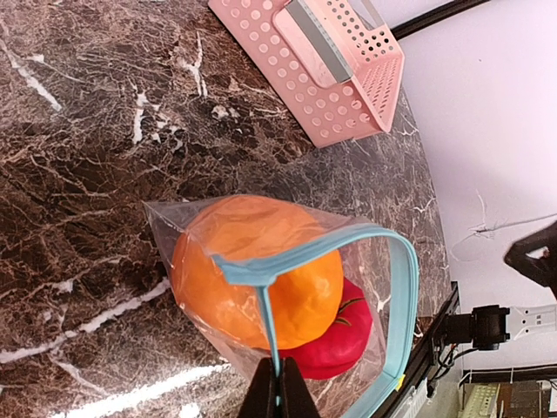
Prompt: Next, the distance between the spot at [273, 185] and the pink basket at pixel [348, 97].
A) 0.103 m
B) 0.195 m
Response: A

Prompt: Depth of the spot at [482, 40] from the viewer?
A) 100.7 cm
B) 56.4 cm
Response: B

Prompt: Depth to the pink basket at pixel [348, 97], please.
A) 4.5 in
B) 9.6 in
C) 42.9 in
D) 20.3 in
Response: B

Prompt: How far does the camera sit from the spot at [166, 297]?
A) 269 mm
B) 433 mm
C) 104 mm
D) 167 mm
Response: D

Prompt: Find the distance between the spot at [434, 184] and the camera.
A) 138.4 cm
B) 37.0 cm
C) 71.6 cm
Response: C

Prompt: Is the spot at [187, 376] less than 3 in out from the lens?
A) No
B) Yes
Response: A

